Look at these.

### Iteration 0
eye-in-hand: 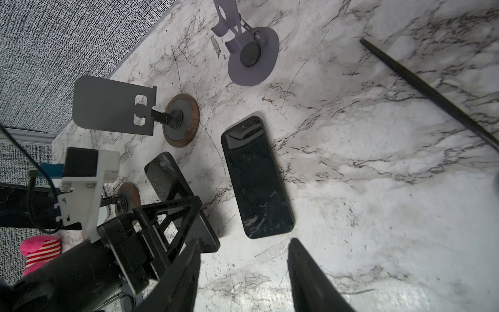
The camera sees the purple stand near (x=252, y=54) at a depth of 10.0 inches.
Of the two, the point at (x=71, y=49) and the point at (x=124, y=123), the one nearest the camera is the point at (x=124, y=123).

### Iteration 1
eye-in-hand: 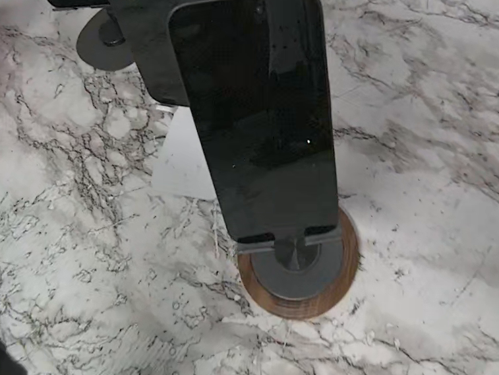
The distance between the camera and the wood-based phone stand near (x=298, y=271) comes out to 13.0 inches.
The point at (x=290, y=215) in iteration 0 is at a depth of 8.1 inches.

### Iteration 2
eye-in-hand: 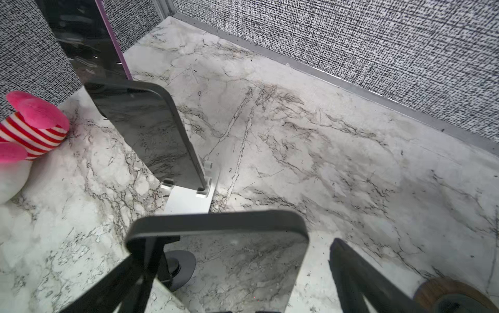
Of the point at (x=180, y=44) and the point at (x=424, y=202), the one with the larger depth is the point at (x=180, y=44).

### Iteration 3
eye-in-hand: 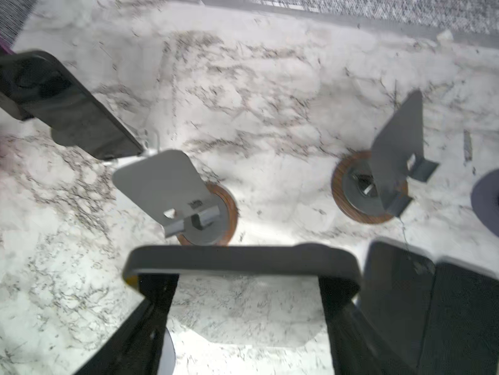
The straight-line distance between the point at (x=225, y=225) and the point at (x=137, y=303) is 6.3 inches.
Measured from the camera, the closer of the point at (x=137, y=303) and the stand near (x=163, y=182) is the stand near (x=163, y=182).
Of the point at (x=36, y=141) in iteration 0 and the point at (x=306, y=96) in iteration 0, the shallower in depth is the point at (x=306, y=96) in iteration 0.
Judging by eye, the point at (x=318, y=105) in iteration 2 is 12.3 inches from the camera.
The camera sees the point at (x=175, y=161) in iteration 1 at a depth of 15.5 inches.
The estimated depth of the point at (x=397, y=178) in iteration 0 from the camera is 6.6 inches.
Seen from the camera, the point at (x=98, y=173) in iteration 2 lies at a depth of 11.8 inches.
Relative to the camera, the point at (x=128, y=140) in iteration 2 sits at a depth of 7.0 inches.
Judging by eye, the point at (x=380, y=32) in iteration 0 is 7.2 inches from the camera.
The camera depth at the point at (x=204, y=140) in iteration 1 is 9.5 inches.
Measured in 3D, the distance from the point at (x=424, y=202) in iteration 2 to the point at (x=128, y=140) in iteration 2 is 14.7 inches.
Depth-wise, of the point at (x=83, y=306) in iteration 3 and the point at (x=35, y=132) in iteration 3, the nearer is the point at (x=83, y=306) in iteration 3.
